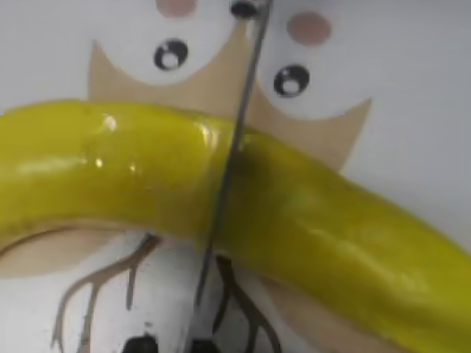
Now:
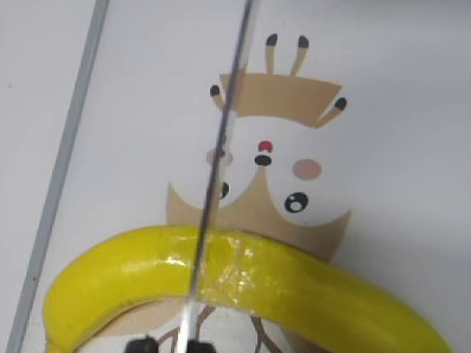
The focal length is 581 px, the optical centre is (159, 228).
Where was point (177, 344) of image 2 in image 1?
[98, 295]
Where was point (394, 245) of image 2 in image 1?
[435, 155]
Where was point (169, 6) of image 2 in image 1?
out of view
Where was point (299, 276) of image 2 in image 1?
[312, 194]
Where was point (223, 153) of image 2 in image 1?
out of view
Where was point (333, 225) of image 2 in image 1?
[346, 120]
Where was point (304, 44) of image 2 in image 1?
out of view
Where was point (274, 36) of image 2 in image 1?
out of view
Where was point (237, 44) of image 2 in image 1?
out of view
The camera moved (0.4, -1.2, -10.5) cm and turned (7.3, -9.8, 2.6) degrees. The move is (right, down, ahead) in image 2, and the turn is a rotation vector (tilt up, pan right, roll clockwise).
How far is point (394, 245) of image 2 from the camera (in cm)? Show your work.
In image 1: (435, 155)
Lens distortion: small
Without the rotation = (435, 155) rotated by (-7.3, 9.8, -2.6) degrees = (563, 210)
Shift in x = 563 - 394 = 169 px
Pixels from centre = 563 - 159 = 404 px
Depth = (focal length * move right - pixels from centre * move ahead) / shift = (581 * 0.4 - 404 * (-10.5)) / 169 = (232.4 - (-4242)) / 169 = 4474.4 / 169 = 26.5 cm
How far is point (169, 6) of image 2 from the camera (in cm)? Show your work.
In image 1: out of view, so can't triangulate
Depth by eye ≈ 31.9 cm
